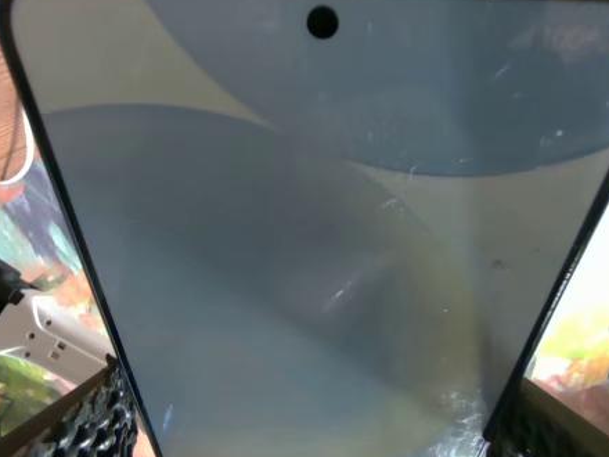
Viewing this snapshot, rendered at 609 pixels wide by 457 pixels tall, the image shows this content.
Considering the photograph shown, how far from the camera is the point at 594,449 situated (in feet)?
0.198

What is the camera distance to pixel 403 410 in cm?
8.8

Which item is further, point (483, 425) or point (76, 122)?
point (483, 425)

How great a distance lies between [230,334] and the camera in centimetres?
8.1

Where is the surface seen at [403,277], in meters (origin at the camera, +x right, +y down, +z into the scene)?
(0.016, 0.008, 0.071)

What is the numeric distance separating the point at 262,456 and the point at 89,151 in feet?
0.243

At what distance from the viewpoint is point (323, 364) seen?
83mm

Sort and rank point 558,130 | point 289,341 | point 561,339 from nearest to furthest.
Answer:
point 558,130 < point 289,341 < point 561,339

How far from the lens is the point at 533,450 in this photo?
0.075m

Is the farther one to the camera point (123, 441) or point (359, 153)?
point (123, 441)

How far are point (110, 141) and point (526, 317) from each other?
69mm

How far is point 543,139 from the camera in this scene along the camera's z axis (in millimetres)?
58

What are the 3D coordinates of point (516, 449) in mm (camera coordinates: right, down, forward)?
(40, 41, 82)

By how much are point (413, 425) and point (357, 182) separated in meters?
0.056

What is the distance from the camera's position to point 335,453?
0.319 ft

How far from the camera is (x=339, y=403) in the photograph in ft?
0.291

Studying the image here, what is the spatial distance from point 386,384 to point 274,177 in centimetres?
4.6

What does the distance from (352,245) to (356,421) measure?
44 millimetres

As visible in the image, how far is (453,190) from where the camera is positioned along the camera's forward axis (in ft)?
0.206

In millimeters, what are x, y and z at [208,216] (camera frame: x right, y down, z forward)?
(-14, -2, 68)

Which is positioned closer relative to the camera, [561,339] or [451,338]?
[451,338]

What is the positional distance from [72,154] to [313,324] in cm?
4.6

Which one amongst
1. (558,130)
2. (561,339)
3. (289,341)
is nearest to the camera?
(558,130)
